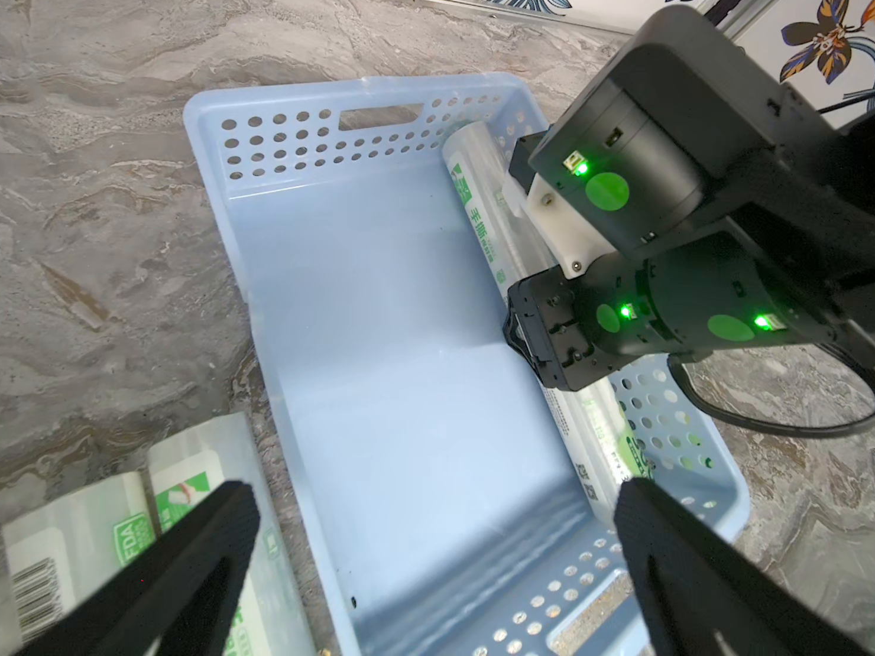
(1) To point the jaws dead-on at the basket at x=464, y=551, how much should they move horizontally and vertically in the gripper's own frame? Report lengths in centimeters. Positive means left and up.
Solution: [-1.7, -17.8]
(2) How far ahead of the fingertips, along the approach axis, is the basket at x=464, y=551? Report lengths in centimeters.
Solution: 9.6
